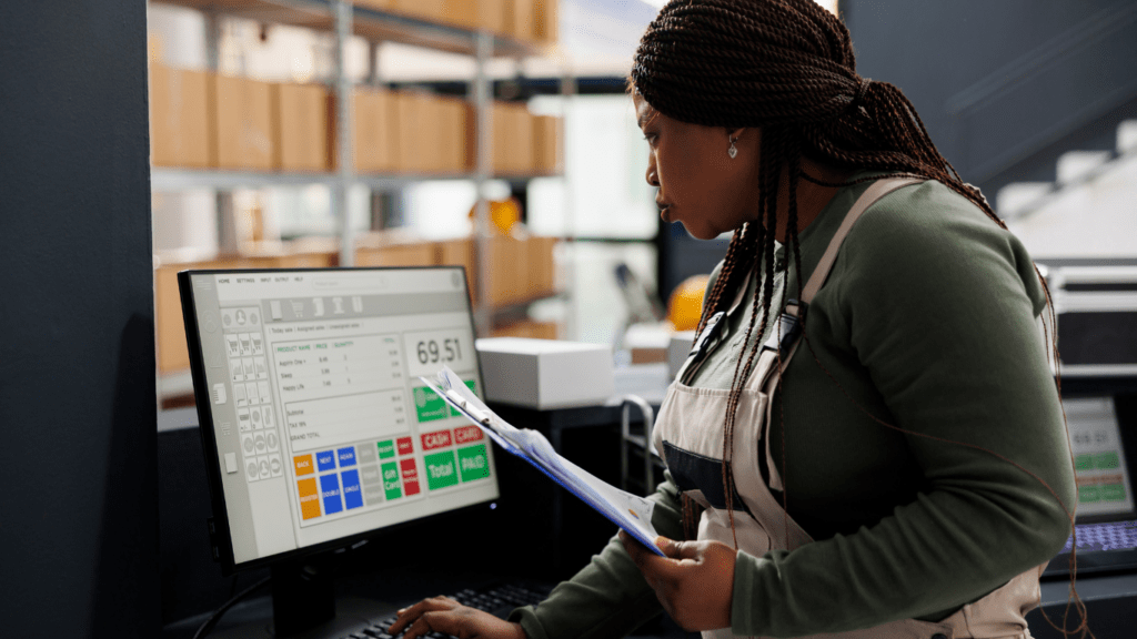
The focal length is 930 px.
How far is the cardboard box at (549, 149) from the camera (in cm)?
507.8
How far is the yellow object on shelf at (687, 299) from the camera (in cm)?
356.2
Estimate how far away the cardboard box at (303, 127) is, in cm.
333.6
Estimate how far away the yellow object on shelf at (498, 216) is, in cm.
485.5
